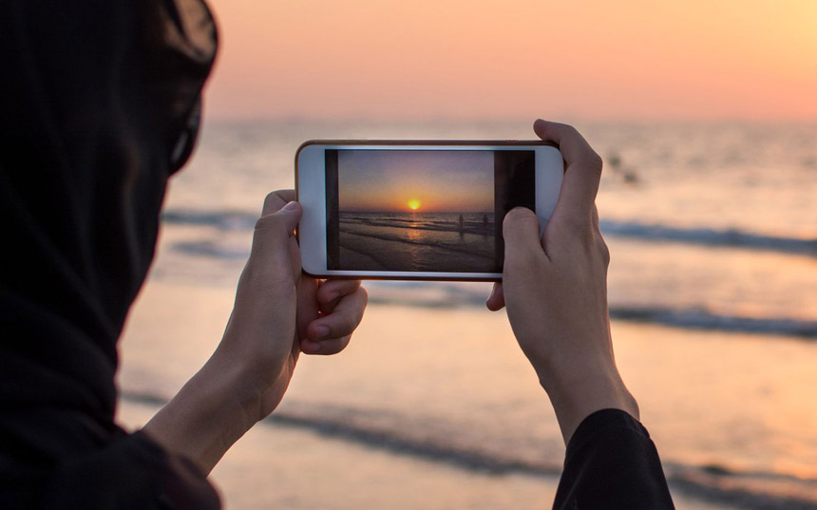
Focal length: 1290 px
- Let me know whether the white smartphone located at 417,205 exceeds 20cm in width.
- No.
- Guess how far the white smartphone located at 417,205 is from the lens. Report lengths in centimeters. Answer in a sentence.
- The depth is 69.2cm.
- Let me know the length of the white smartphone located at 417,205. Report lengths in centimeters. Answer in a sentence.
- My estimate is 13.6cm.
